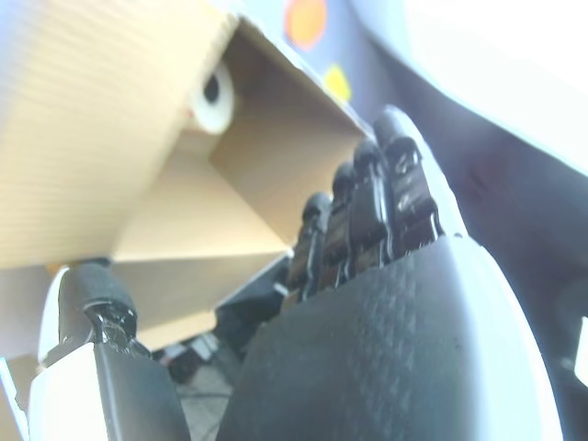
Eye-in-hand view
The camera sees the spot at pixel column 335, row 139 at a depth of 0.282 metres.
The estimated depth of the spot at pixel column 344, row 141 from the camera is 0.277 metres.
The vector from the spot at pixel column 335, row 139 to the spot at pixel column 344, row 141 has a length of 0.010 metres.
